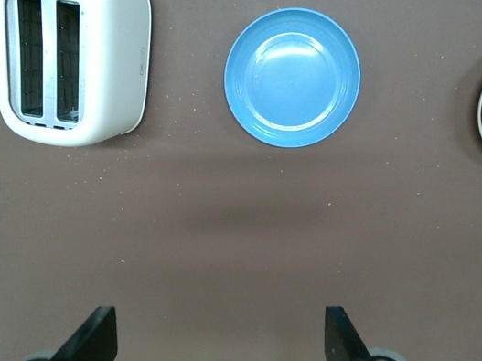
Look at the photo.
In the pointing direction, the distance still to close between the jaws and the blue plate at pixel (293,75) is 387mm.
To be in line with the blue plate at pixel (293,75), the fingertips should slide 82mm right.
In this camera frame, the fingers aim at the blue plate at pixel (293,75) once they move up.
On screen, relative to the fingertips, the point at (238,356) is lower.
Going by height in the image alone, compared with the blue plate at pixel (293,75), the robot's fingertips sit lower.
